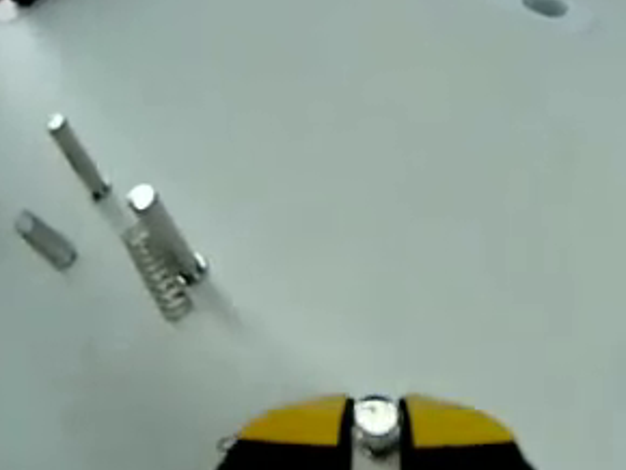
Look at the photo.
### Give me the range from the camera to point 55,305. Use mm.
About 212 millimeters

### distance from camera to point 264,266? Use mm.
About 210 millimeters

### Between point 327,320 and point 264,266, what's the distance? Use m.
About 0.040 meters

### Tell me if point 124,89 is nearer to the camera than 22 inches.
Yes

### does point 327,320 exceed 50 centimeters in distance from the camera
No

